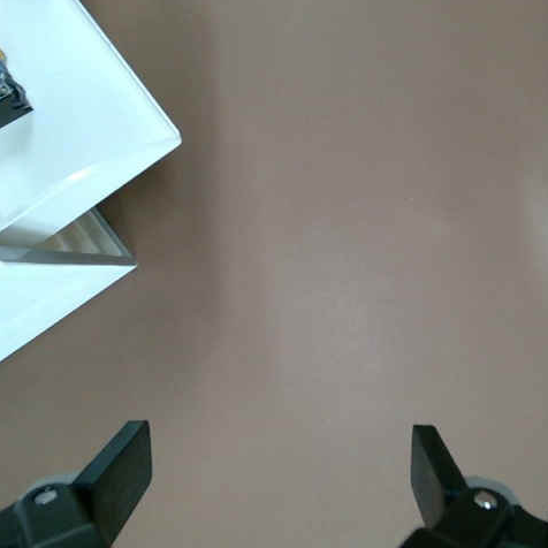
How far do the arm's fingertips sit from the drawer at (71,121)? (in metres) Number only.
0.284
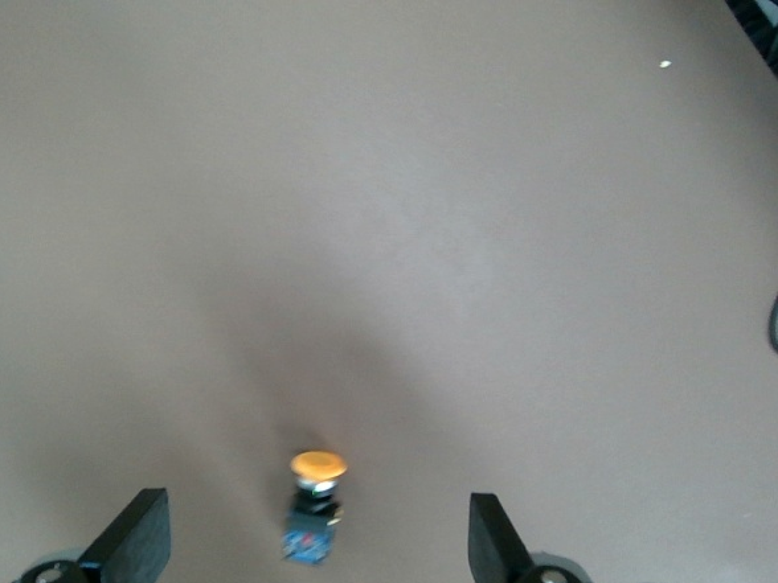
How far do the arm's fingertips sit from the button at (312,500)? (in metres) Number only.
0.239
